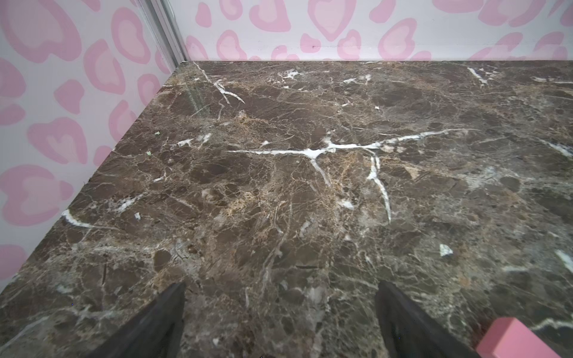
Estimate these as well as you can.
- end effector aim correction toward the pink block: 0.138 meters right / 0.047 meters down
